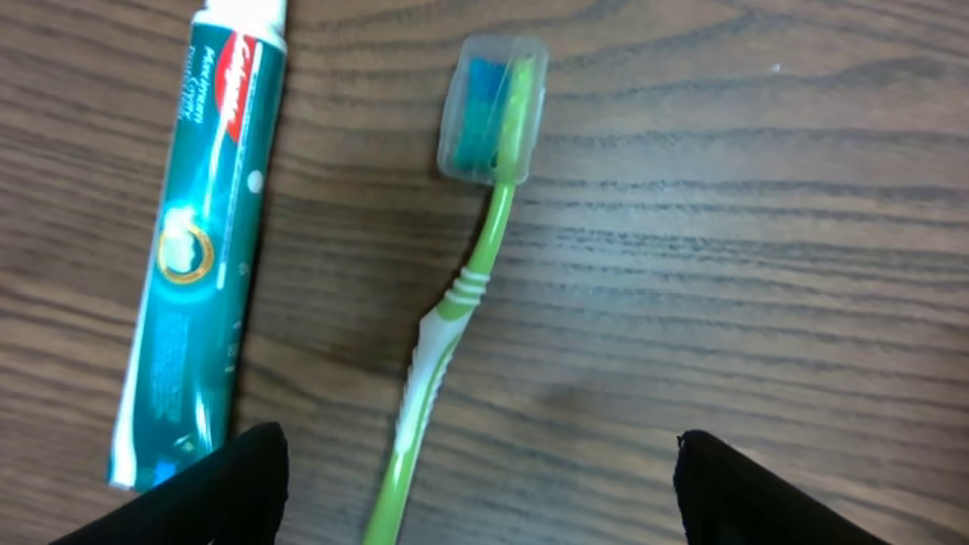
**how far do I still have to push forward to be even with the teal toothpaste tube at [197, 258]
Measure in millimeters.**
39 millimeters

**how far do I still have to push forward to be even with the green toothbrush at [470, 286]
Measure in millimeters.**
45 millimeters

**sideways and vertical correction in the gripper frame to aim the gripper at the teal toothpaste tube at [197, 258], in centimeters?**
7.0 centimeters left / 2.3 centimeters up

